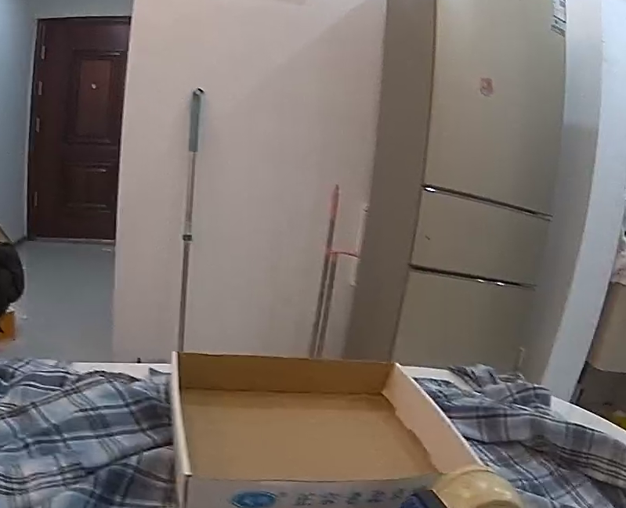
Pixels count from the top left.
Camera distance of point (369, 348)? Tell me briefly. Answer: Approximately 1.72 m.
Could you estimate how far point (334, 174) is from the camera? Tell me briefly. Answer: It's about 1.84 m away.
How far away from the viewer does point (532, 309) sit? Tell me briefly. Answer: Estimated at 1.62 m.
Which is nearer to us in this shot, point (200, 188) or point (10, 89)? Tell me briefly. Answer: Looks like point (200, 188).
Taking point (467, 355) as the closer one, how much farther is point (1, 218)? Tell me briefly. Answer: 1.71 m behind.
How far do you reckon point (334, 174) is from point (369, 348)? Tell me briefly. Answer: Looks like 0.66 m.
Roughly how far is point (532, 309) from point (1, 218) in the actual scene? Tell me briefly. Answer: Around 3.71 m.
